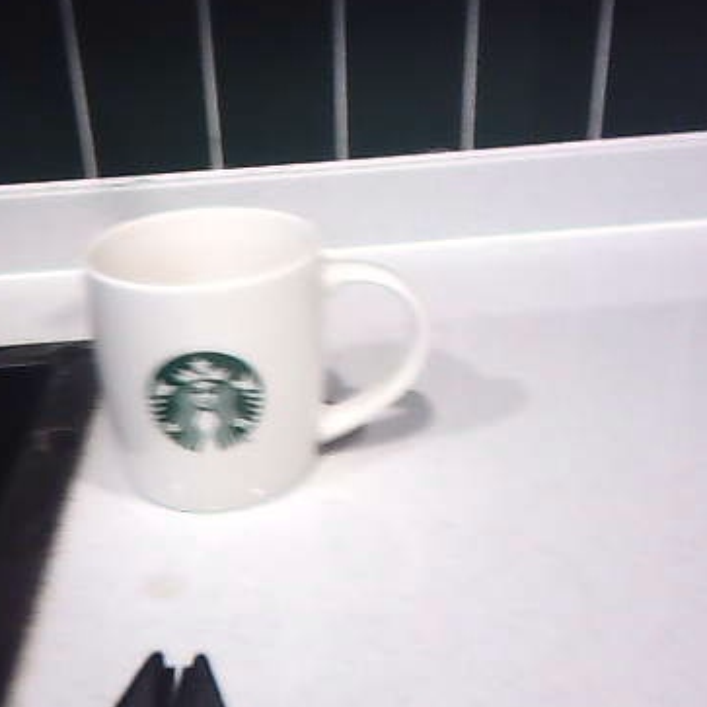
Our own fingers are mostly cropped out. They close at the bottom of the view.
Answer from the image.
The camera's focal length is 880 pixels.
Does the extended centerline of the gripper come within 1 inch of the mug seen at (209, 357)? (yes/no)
No
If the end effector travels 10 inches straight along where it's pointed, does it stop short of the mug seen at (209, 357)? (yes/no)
No
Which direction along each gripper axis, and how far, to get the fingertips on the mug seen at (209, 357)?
Left 0.6 inches, down 2.9 inches, forward 7.2 inches
